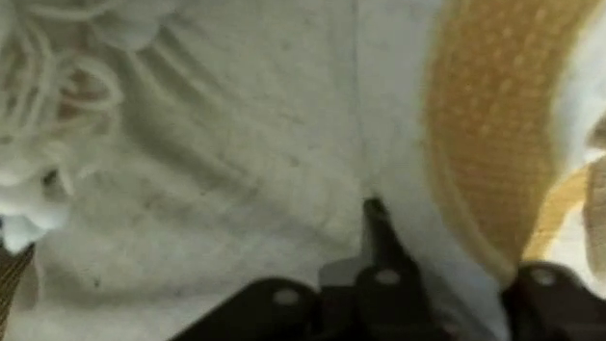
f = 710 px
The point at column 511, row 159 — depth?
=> Maybe 0.133 m.
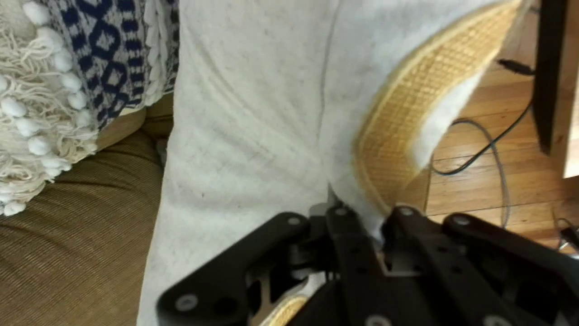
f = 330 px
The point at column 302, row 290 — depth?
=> Maybe 0.125 m.
